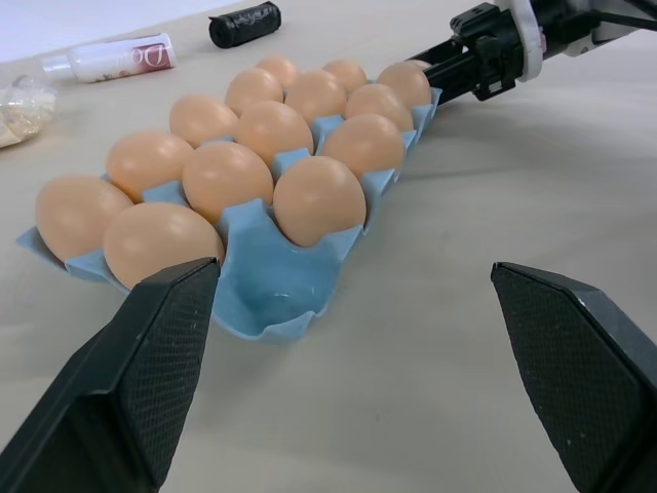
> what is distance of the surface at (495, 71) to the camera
25.9 cm.
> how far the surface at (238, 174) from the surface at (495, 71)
18.9 cm.
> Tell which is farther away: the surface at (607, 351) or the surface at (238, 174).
The surface at (238, 174).
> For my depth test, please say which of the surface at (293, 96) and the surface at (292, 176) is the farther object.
The surface at (293, 96).
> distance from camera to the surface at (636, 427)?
5.8 cm.
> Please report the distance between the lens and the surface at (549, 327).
7.7 cm.
